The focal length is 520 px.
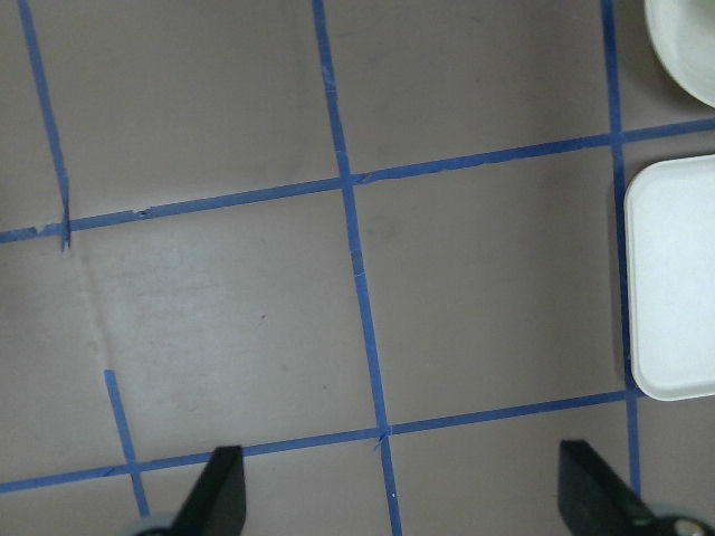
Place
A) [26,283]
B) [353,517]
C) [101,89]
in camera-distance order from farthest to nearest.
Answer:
[353,517]
[26,283]
[101,89]

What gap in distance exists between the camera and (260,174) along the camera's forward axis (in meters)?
0.454

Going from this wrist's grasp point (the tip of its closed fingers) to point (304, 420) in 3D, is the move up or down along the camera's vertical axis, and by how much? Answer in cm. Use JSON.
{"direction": "down", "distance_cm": 9.0}

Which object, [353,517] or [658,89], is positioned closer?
[658,89]

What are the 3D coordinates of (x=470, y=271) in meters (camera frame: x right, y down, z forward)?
(0.097, 0.007, 0.472)

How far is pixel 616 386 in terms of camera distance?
1.618 feet

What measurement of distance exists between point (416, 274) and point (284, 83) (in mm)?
203

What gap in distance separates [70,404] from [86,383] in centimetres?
2.8

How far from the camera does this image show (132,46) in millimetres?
433

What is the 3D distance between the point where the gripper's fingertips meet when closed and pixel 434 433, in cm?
36.1

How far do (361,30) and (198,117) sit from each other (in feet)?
0.517

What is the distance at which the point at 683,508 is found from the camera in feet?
1.696

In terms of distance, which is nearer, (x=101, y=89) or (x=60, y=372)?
(x=101, y=89)

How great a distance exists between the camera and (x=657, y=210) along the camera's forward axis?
46.1 centimetres

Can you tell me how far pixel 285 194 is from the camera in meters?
0.457

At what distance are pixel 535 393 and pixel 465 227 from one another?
176 millimetres

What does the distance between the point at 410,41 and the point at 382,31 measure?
0.025 m

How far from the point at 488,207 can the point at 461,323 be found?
11.0 cm

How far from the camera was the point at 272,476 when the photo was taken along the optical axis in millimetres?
507

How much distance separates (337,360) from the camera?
1.595 ft

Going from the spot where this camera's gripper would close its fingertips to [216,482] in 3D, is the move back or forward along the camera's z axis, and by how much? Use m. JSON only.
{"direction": "back", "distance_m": 0.036}

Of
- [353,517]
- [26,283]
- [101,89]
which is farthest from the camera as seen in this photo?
[353,517]

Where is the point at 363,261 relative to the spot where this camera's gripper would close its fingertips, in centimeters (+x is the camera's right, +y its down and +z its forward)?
(-1.1, -6.2, 31.0)

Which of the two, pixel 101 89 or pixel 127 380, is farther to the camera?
pixel 127 380

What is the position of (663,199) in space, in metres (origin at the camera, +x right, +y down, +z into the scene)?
(0.267, -0.058, 0.460)

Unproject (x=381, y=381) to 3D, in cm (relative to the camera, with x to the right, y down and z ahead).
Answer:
(1.6, 11.1, 49.0)

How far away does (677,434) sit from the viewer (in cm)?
50.2
